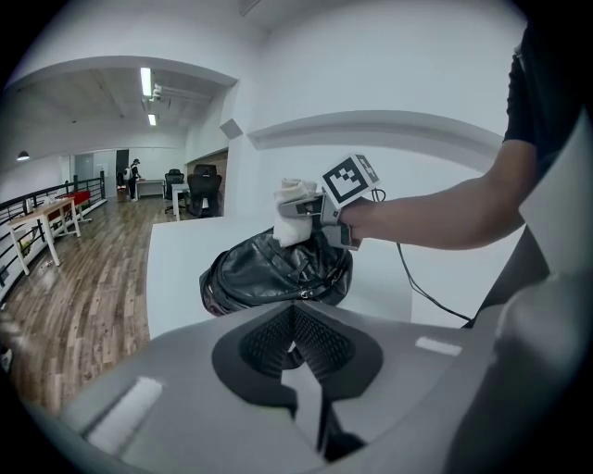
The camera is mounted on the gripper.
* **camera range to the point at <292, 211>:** 10.9 in.
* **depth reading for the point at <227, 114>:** 46.5 in.
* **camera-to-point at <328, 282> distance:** 11.4 in.
